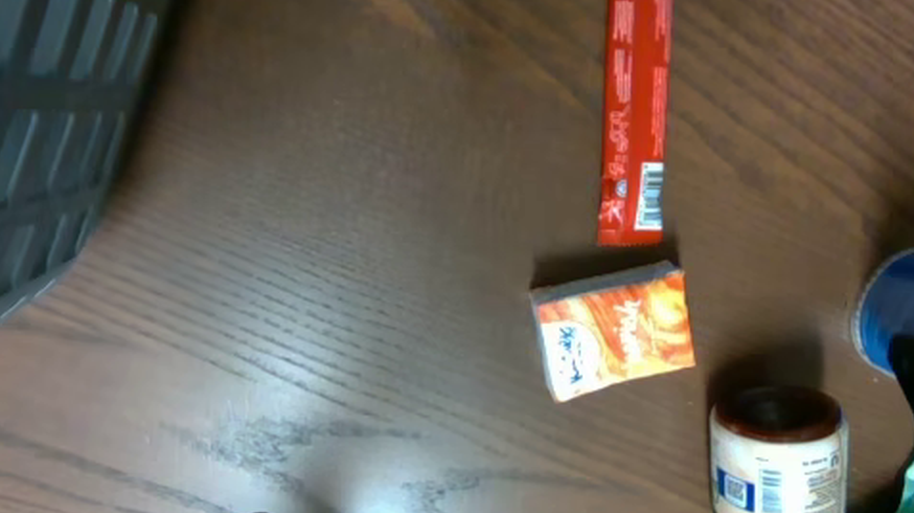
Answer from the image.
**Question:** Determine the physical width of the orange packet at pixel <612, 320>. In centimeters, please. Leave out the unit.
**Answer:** 7.1

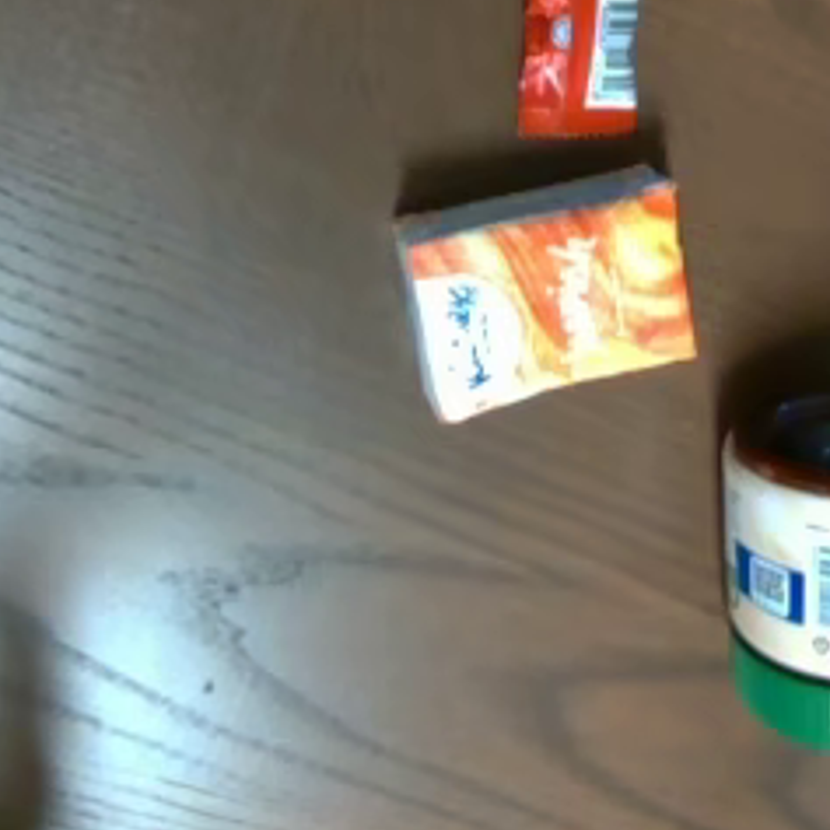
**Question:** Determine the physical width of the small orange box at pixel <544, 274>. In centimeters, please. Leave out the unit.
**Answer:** 7.1

